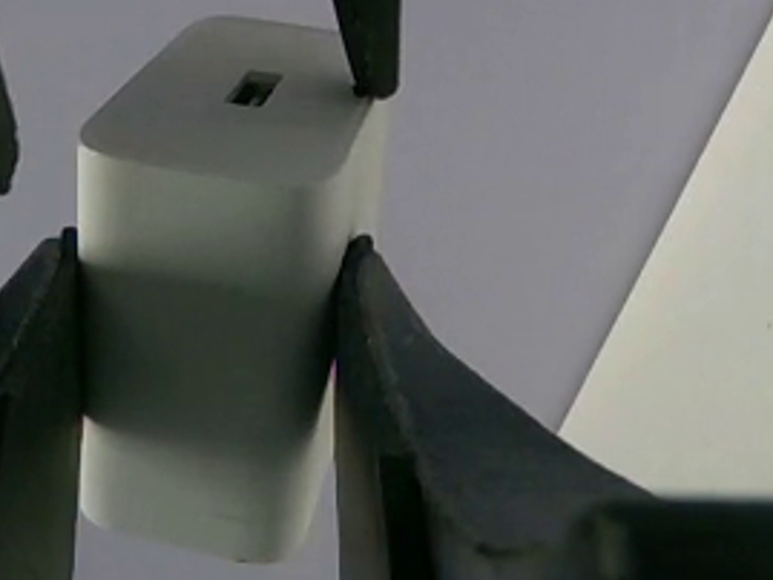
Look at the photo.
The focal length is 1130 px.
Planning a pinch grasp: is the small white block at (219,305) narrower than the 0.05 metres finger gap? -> yes
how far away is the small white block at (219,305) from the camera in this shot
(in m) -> 0.131 metres
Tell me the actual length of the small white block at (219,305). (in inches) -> 2.8 inches
